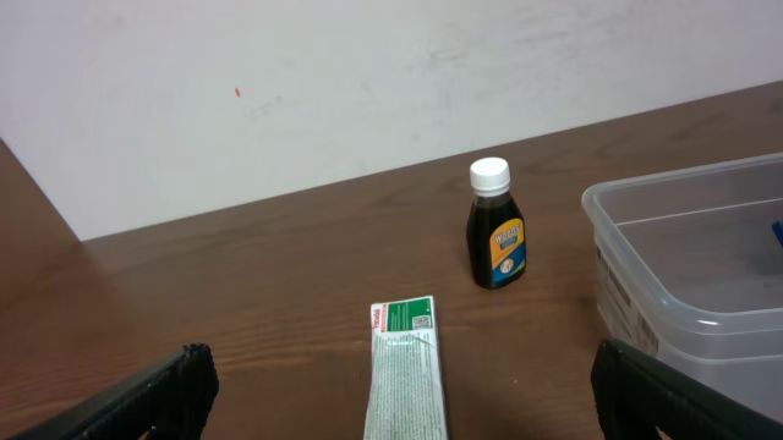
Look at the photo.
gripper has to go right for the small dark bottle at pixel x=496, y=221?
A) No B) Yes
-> B
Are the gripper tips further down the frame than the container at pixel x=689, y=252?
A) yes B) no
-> A
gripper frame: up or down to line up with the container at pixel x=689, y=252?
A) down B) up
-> A
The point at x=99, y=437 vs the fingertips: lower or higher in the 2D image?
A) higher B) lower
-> B
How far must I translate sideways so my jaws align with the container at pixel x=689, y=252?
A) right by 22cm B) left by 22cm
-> A
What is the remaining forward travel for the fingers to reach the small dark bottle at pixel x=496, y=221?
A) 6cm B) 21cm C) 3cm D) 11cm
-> B
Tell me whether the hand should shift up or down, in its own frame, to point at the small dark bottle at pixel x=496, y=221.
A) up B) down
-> B
